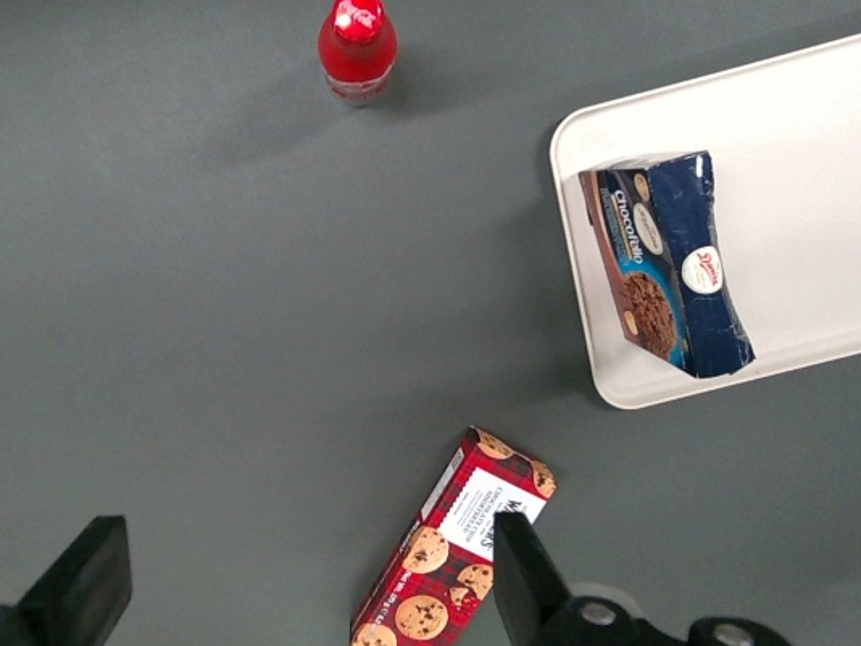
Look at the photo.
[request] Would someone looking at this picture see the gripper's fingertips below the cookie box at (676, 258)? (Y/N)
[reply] Y
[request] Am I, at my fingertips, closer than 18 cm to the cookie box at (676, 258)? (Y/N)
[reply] N
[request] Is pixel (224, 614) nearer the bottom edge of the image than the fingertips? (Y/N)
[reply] Y
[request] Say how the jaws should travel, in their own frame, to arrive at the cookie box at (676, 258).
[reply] 22.3 cm right, then 4.8 cm up, then 24.8 cm forward
